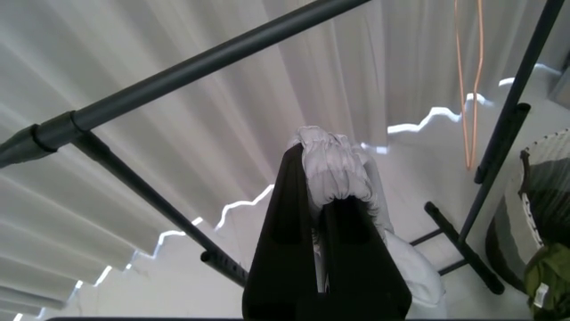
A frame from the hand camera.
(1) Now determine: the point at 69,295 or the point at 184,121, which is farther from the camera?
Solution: The point at 69,295
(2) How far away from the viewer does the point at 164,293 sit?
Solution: 140.1 centimetres
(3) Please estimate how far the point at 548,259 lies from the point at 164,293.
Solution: 147.0 centimetres
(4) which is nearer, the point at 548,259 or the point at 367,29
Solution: The point at 548,259
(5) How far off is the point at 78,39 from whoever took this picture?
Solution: 79.6 centimetres
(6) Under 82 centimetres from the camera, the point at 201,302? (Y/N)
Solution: N
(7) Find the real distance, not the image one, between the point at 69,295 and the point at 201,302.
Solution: 80.6 centimetres
